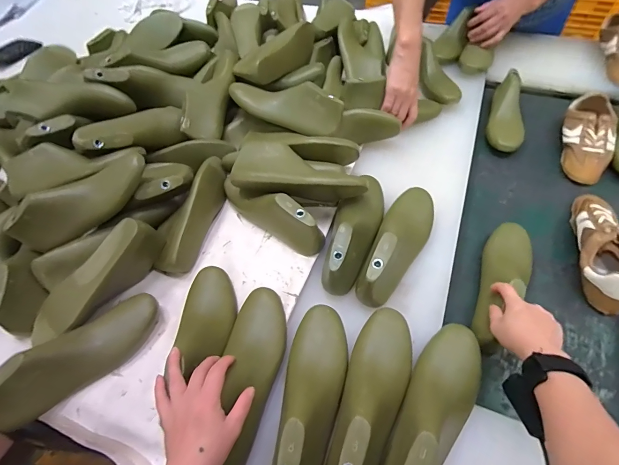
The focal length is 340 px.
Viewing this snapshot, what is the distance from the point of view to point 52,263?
562 mm

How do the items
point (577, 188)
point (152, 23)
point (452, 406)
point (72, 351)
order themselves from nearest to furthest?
point (452, 406)
point (72, 351)
point (577, 188)
point (152, 23)

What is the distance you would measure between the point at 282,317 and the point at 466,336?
266mm

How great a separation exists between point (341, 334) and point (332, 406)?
96mm

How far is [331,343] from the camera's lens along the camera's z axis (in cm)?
48.8

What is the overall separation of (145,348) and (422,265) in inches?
18.59

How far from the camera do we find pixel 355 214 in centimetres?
60.9

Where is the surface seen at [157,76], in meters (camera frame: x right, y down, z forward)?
(-0.334, -0.342, 0.753)

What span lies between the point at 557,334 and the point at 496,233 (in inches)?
9.15

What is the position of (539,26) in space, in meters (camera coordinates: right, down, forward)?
(0.673, -0.605, 1.012)

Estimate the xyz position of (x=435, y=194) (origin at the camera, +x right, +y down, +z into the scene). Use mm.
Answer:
(253, -77, 693)

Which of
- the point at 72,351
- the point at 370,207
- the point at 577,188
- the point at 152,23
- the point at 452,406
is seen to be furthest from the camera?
the point at 152,23

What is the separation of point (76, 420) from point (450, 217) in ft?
2.263

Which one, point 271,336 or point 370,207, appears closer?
point 271,336

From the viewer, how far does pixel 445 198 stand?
2.241ft

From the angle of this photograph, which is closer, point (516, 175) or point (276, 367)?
point (276, 367)

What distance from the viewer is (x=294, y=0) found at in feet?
3.561

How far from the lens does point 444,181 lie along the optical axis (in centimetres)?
70.8

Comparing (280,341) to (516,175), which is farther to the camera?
(516,175)

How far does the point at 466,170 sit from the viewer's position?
71.7cm

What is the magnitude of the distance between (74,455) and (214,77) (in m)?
0.810

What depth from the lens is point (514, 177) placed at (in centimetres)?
76.5

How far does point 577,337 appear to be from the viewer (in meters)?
0.560
